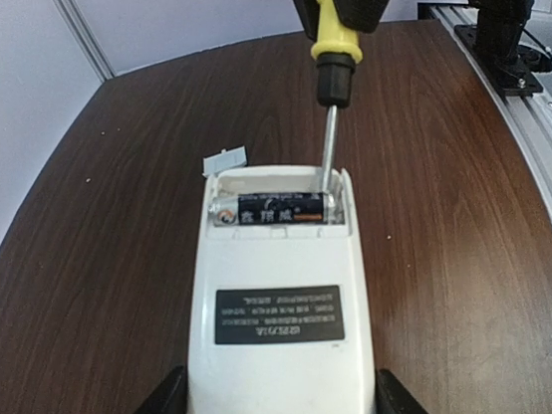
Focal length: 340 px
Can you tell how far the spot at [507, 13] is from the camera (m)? The depth is 0.288 m.
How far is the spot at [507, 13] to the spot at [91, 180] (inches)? Somewhere around 23.0 in.
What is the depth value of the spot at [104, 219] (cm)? 36.5 cm from the camera.
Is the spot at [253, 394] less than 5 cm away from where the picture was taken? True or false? false
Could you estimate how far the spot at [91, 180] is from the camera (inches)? It's roughly 16.7 in from the lens.
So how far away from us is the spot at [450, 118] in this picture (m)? It's 0.328 m away.
